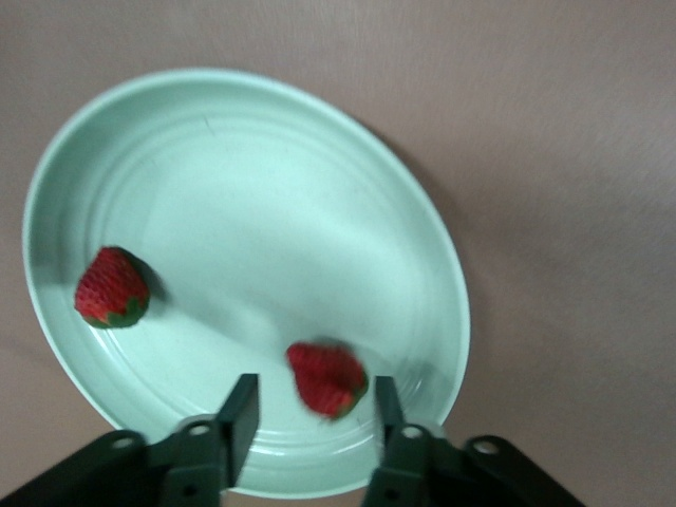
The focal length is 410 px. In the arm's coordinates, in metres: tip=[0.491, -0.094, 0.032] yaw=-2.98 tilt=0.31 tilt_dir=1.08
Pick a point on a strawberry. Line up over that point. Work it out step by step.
Strawberry: pixel (111, 295)
Going straight down, the gripper lands at: (317, 408)
Gap right in the picture ≈ -0.096 m
Gap up in the picture ≈ 0.039 m
Picture right, in the arm's axes = (cos(yaw), sin(yaw)) = (cos(-2.98), sin(-2.98)) = (-0.987, -0.161)
Picture up, in the arm's axes = (-sin(yaw), cos(yaw)) = (0.161, -0.987)
Move = gap right × picture right + gap up × picture up = -0.096 × (-0.987, -0.161) + 0.039 × (0.161, -0.987) = (0.101, -0.023) m
Target = tip + move = (0.491, -0.094) + (0.101, -0.023) = (0.592, -0.117) m
Length of the move = √(0.101² + (-0.023)²) = 0.104 m
Lined up already (within 0.02 m)? 0.104 ≥ 0.02, so no
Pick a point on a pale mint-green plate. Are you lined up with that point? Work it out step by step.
Pale mint-green plate: pixel (282, 229)
Going straight down, the gripper lands at: (317, 408)
Gap right in the picture ≈ -0.020 m
Gap up in the picture ≈ 0.067 m
Picture right, in the arm's axes = (cos(yaw), sin(yaw)) = (cos(-2.98), sin(-2.98)) = (-0.987, -0.161)
Picture up, in the arm's axes = (-sin(yaw), cos(yaw)) = (0.161, -0.987)
Move = gap right × picture right + gap up × picture up = -0.020 × (-0.987, -0.161) + 0.067 × (0.161, -0.987) = (0.031, -0.063) m
Target = tip + move = (0.491, -0.094) + (0.031, -0.063) = (0.522, -0.157) m
Length of the move = √(0.031² + (-0.063)²) = 0.070 m
Lined up (within 0.02 m)? 0.070 ≥ 0.02, so no
